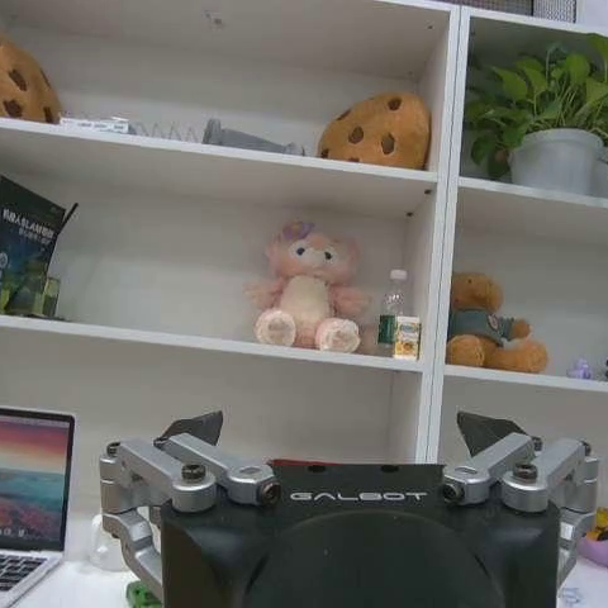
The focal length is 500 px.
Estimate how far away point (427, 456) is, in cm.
84.4
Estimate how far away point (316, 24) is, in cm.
101.6
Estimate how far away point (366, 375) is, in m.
1.087
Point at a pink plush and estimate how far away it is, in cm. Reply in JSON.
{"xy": [310, 304], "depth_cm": 95.9}
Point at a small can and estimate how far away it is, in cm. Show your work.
Location: (408, 326)
Endpoints: (406, 358), (408, 316)
Size in pixels = sqrt((408 - 406)**2 + (358 - 316)**2) = 42 px
Real size ~ 7.6 cm
Distance = focal length * real size / size in pixels = 500 * 7.6 / 42 = 90.5 cm
